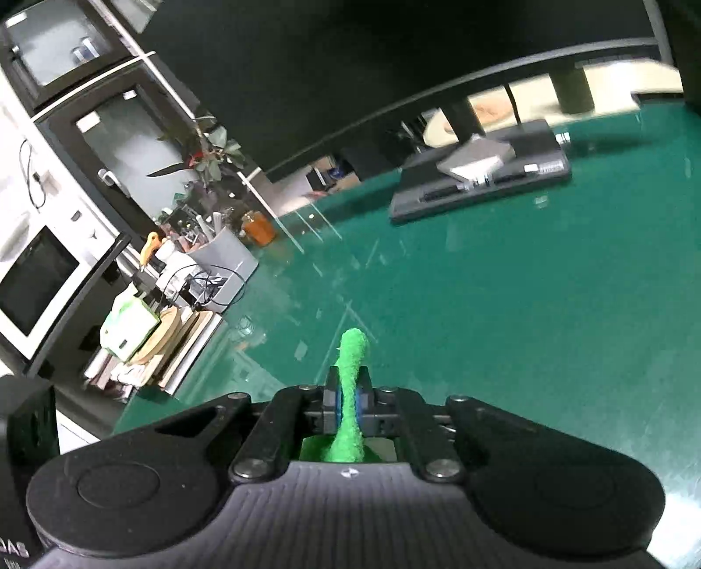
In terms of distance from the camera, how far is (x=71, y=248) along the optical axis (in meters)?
0.632

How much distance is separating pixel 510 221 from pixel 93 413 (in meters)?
1.134

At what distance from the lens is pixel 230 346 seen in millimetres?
403

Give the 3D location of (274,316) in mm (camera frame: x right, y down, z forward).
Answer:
(-88, 22, 388)

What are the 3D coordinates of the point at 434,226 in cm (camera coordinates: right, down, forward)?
(9.0, -7.4, 32.9)

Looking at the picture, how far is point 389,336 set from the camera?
262mm

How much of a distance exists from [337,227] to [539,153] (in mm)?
293

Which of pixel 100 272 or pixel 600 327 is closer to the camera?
pixel 600 327

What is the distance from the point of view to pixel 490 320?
0.214 metres

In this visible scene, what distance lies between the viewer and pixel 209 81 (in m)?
0.322

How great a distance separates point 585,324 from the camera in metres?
0.165

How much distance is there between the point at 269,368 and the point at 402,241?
0.635 ft

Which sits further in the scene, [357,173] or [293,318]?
[357,173]

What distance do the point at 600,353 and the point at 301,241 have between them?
0.431m

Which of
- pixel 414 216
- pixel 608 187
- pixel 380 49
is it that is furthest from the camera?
pixel 414 216

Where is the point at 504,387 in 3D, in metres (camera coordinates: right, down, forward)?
(0.094, 0.054, 0.175)

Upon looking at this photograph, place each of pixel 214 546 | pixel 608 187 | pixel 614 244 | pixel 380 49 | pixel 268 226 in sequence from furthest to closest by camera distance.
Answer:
pixel 268 226 > pixel 380 49 > pixel 608 187 > pixel 614 244 > pixel 214 546

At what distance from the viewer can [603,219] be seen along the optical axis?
0.203m

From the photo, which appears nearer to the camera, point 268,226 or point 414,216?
point 414,216

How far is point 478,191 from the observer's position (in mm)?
307

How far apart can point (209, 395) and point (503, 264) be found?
13.42 inches

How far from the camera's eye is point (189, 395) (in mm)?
376

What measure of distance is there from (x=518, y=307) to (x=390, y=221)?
8.68 inches
